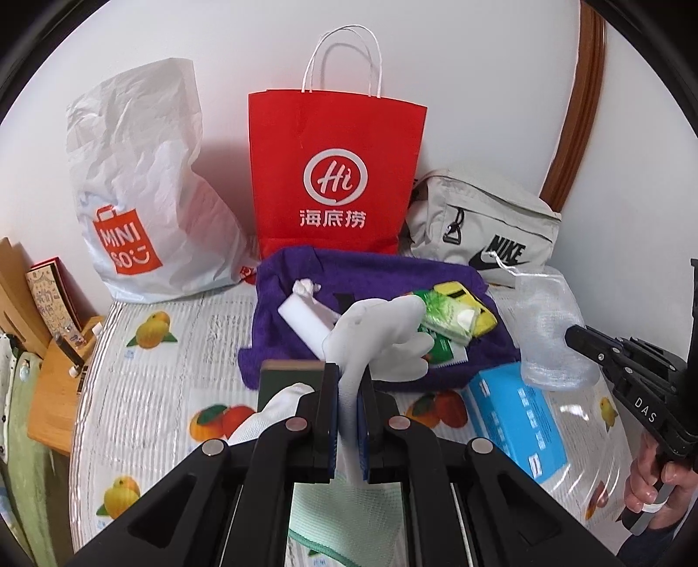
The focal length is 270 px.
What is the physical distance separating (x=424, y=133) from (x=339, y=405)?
0.49 m

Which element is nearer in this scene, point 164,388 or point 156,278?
point 164,388

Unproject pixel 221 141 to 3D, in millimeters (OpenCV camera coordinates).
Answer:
(-202, -266, 348)

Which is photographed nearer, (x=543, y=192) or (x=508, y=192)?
(x=508, y=192)

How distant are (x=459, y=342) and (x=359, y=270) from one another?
193 mm

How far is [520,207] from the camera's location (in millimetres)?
399

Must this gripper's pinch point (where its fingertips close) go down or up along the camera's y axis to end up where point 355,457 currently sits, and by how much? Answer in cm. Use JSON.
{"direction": "down", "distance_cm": 3.2}

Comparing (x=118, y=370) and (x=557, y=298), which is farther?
(x=118, y=370)

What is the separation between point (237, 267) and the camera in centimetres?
38.3

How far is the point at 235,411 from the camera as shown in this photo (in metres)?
0.26

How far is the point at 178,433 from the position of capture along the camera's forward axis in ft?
0.75

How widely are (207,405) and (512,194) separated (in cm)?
58.4

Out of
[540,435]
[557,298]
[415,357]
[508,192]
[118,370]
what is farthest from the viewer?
[508,192]

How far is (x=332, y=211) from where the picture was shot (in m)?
0.37

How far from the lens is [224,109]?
31.1 centimetres

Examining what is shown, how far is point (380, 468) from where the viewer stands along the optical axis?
66 mm

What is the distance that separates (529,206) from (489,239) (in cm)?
12.6

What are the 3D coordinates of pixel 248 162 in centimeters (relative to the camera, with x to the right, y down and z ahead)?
(-16.3, -23.9, 38.9)

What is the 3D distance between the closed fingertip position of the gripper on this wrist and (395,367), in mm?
31

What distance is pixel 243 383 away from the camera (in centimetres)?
28.6

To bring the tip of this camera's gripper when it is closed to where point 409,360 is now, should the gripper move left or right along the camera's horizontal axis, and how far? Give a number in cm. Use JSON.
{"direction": "right", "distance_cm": 3.7}

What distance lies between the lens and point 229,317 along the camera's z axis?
0.35 m

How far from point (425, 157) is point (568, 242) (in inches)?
18.60

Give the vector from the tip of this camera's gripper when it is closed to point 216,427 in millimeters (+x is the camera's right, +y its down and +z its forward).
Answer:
(-139, 100, 114)

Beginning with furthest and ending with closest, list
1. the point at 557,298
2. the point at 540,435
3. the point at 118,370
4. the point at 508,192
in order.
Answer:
the point at 508,192 > the point at 118,370 > the point at 540,435 > the point at 557,298

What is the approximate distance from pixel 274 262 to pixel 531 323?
0.32 meters

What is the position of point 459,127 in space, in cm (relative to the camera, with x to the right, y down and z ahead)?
(22.4, -34.3, 40.6)
